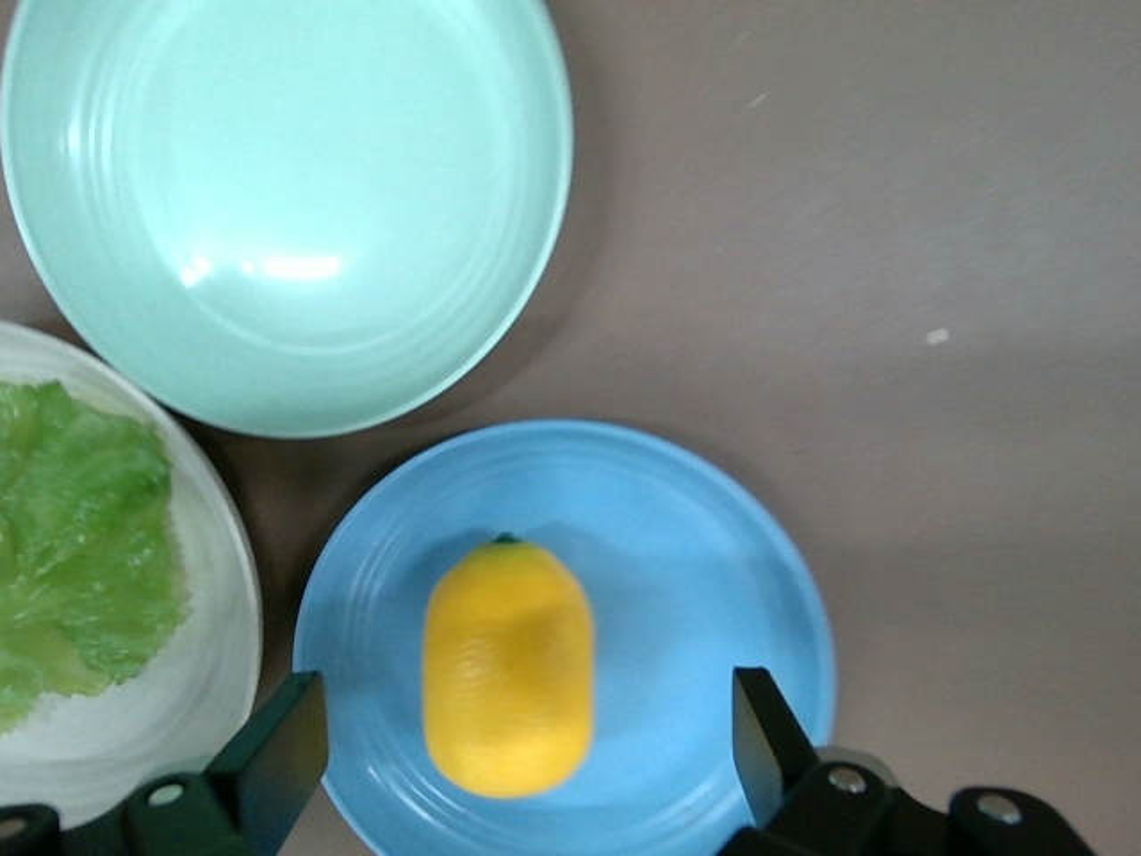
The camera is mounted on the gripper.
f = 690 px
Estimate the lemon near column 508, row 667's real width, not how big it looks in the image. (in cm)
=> 5.6cm
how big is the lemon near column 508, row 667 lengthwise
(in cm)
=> 8.2cm
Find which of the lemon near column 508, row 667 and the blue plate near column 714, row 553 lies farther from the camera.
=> the blue plate
